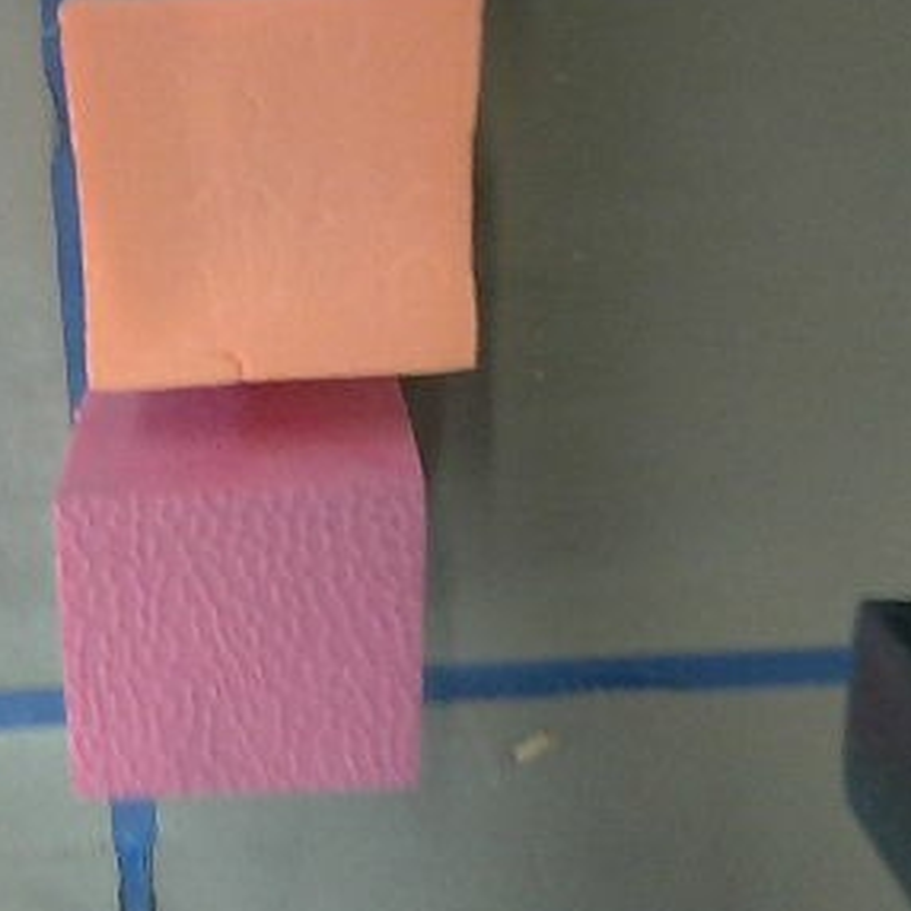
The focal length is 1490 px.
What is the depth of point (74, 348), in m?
0.292
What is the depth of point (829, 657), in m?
0.319
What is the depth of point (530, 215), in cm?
28.5
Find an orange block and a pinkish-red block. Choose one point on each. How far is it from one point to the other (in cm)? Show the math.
Orange block: pixel (272, 109), depth: about 22.0 cm
Pinkish-red block: pixel (237, 523), depth: about 24.2 cm
Offset across the image: about 6.5 cm
Depth offset = 24.2 - 22.0 = 2.2 cm
Straight-line distance = sqrt(offset across the image^2 + depth offset^2) = sqrt(6.5^2 + 2.2^2) = 6.9 cm
